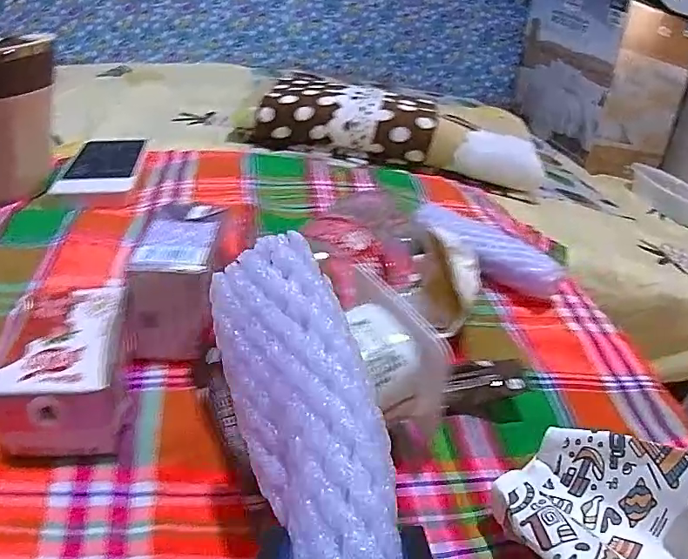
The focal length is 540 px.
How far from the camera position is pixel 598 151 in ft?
4.136

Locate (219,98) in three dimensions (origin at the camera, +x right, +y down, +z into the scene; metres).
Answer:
(-0.262, -0.401, 1.103)

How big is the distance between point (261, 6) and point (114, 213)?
1.172 meters

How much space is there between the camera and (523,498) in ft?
0.560

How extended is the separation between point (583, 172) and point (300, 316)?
1.306m

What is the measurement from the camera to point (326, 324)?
12.8cm

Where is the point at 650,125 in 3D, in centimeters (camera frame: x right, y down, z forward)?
(81.5, -46.5, 126.3)

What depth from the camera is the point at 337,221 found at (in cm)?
28.2

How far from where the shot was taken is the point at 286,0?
1.323 metres

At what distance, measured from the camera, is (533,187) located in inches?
33.93

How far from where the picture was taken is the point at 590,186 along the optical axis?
3.760ft

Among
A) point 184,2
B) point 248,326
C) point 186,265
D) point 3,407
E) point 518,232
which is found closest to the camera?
point 248,326

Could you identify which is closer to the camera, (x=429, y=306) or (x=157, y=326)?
(x=157, y=326)

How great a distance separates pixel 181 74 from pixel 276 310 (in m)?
1.298

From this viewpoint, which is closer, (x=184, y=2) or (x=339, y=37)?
(x=184, y=2)

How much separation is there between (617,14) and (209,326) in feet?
4.240

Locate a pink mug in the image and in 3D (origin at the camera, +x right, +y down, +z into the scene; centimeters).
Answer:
[6, 116], at (-25.7, -14.3, 34.8)

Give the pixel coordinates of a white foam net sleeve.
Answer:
(306, 429)

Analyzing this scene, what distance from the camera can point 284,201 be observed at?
17.02 inches
